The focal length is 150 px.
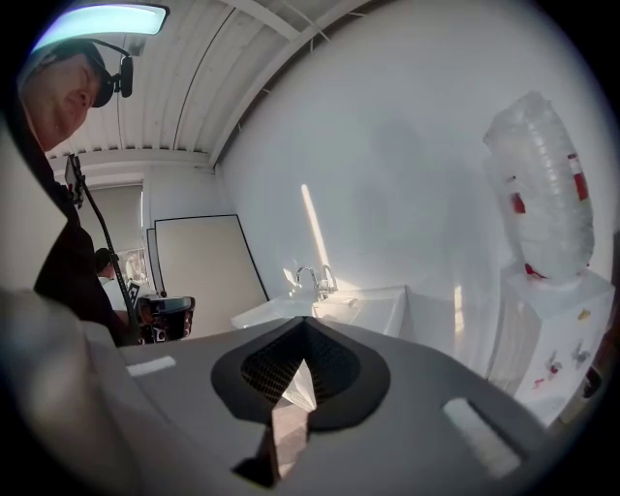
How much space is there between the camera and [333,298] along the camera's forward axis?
905mm

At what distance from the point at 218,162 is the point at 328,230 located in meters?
2.158

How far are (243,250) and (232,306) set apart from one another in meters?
0.612

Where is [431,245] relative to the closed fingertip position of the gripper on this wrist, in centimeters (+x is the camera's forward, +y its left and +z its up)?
(44.6, -58.1, 4.9)

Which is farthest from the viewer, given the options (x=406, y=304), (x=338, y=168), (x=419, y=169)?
(x=338, y=168)

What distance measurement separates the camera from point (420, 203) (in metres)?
0.557

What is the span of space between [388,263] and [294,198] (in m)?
0.770

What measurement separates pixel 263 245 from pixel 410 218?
122.7 cm

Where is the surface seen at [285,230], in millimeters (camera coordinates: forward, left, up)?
(1164, 169, 118)

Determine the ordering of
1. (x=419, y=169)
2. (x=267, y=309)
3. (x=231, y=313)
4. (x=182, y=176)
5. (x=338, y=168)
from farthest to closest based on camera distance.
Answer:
1. (x=182, y=176)
2. (x=231, y=313)
3. (x=267, y=309)
4. (x=338, y=168)
5. (x=419, y=169)

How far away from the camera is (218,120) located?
1323mm

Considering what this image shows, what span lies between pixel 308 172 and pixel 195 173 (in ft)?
6.268

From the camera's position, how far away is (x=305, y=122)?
0.875 metres

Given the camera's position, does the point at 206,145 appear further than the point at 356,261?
Yes

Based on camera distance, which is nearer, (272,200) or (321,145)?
(321,145)

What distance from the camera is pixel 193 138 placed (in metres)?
1.402

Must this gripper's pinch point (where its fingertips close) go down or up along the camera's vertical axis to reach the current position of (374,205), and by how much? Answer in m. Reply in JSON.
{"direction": "up", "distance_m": 0.254}

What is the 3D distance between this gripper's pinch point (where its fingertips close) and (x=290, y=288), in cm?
118.6

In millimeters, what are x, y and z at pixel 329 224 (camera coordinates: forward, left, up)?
(894, -145, 127)

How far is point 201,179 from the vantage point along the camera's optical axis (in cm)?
177.3

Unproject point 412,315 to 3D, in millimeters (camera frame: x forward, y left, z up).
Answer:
(641, -567, -378)

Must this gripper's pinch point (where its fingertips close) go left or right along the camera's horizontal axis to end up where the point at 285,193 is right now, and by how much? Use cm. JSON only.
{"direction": "left", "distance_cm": 15.8}

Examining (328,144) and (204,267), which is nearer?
(328,144)

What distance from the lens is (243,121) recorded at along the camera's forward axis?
1.385 meters

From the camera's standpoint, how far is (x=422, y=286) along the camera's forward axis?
59.6 cm

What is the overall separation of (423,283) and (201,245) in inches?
69.31

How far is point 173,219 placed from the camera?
3.810 feet
